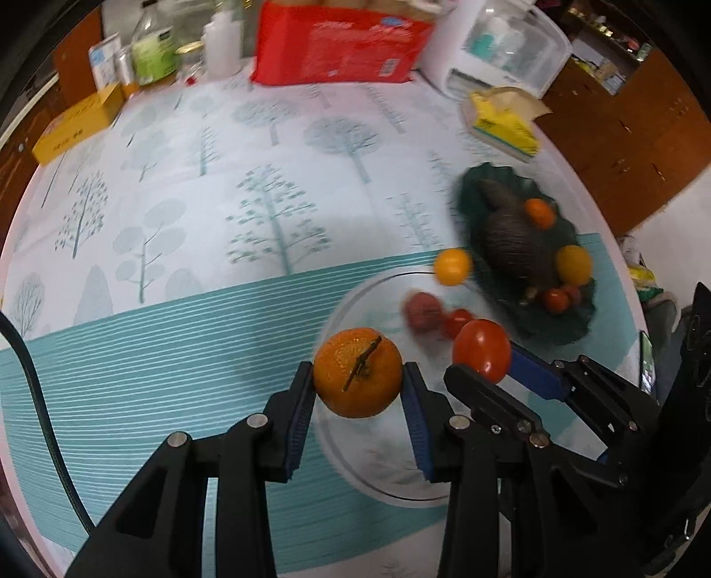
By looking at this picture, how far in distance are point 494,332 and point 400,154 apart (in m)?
0.250

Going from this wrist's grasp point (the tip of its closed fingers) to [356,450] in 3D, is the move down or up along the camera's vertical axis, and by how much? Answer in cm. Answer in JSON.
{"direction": "down", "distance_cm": 7.0}

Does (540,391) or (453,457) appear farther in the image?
(540,391)

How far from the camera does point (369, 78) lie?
0.345 metres

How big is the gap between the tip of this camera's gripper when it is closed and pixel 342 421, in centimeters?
6.9

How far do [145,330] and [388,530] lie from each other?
240 millimetres

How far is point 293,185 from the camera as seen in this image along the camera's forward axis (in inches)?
9.42

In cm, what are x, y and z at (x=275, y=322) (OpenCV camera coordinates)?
(-5.7, 1.5, 19.2)

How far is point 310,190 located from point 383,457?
236mm

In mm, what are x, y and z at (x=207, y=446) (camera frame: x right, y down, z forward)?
(-46, 45, 68)

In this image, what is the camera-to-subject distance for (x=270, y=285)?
0.660 feet

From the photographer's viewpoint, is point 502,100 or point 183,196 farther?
point 502,100

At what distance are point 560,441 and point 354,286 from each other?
0.280 meters

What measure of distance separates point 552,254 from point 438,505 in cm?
31.7

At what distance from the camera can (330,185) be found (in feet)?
0.815

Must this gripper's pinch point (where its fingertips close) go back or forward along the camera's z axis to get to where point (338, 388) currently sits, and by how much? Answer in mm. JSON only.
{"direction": "back", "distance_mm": 33}

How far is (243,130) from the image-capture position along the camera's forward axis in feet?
0.840

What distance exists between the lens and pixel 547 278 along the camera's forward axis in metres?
0.235

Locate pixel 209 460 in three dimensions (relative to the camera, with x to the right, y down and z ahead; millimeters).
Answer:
(-43, 47, 63)

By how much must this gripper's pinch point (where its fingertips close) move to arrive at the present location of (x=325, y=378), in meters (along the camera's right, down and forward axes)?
(-0.011, -0.005, -0.029)

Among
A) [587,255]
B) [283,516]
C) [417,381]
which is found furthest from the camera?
[587,255]

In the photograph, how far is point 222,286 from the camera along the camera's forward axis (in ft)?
0.631

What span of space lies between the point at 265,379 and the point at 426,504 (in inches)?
6.23

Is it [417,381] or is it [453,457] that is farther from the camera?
[417,381]

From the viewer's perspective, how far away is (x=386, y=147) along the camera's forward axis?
28.9 cm

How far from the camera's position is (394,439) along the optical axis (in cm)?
18.1

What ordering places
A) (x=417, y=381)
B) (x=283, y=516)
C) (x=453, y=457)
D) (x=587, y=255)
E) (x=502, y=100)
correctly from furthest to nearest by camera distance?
(x=502, y=100) → (x=587, y=255) → (x=283, y=516) → (x=417, y=381) → (x=453, y=457)
